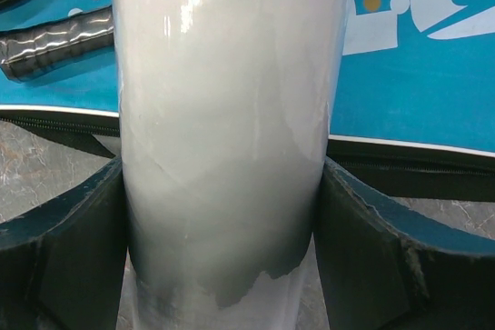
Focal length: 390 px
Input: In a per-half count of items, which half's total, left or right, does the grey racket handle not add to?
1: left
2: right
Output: 2
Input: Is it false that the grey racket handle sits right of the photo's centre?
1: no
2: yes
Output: 2
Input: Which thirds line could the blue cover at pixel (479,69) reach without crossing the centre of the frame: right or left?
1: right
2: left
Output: 1
